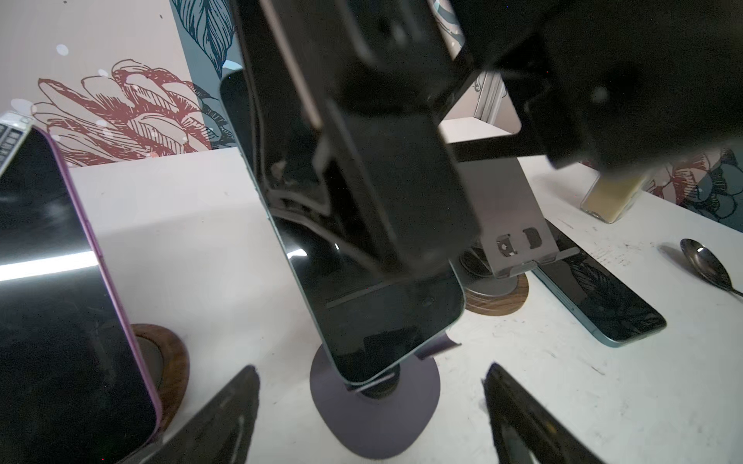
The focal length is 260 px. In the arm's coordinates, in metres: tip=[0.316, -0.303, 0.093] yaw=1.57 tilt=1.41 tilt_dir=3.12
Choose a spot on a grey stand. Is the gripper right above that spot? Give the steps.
Grey stand: pixel (372, 426)
Spot straight below the gripper: (357, 454)
Offset right in the image ≈ 0.009 m
Offset up in the image ≈ 0.012 m
Image right, in the arm's axes = (cos(yaw), sin(yaw)) = (cos(1.57), sin(1.57)) = (0.001, 1.000)
Image up, in the arm's axes = (-sin(yaw), cos(yaw)) = (-1.000, 0.001)
Move = offset right × image right + offset up × image up = 0.009 × (0.001, 1.000) + 0.012 × (-1.000, 0.001) = (-0.012, 0.009) m
New position = tip + move = (0.316, -0.303) + (-0.012, 0.009) = (0.304, -0.294) m
Distance to move = √((-0.012)² + 0.009²) = 0.015 m
Lined up (within 0.02 m)? 0.015 < 0.02, so yes
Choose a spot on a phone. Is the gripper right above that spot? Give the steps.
Phone: pixel (615, 314)
Spot straight below the gripper: (357, 454)
Offset right in the image ≈ 0.218 m
Offset up in the image ≈ 0.090 m
Image right, in the arm's axes = (cos(yaw), sin(yaw)) = (cos(1.57), sin(1.57)) = (0.001, 1.000)
Image up, in the arm's axes = (-sin(yaw), cos(yaw)) = (-1.000, 0.001)
Move = offset right × image right + offset up × image up = 0.218 × (0.001, 1.000) + 0.090 × (-1.000, 0.001) = (-0.090, 0.218) m
New position = tip + move = (0.316, -0.303) + (-0.090, 0.218) = (0.226, -0.085) m
Distance to move = √((-0.090)² + 0.218²) = 0.236 m
Lined up (within 0.02 m)? 0.236 ≥ 0.02, so no
